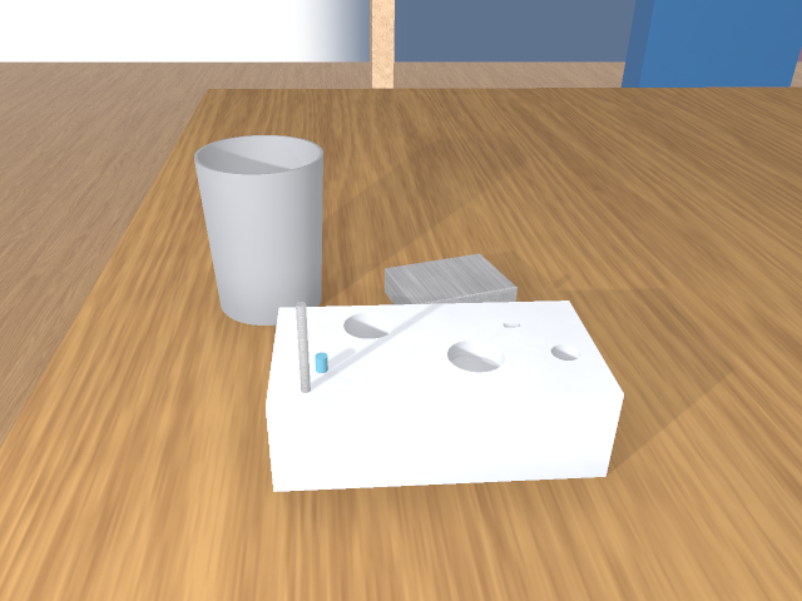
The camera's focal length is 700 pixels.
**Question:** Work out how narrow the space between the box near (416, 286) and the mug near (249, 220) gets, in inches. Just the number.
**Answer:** 1.9

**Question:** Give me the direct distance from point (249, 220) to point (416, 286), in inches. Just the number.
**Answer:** 5.1

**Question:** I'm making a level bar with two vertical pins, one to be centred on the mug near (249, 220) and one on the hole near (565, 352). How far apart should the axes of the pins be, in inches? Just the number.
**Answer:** 9.4

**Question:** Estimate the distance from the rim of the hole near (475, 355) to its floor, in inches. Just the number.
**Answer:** 0.4

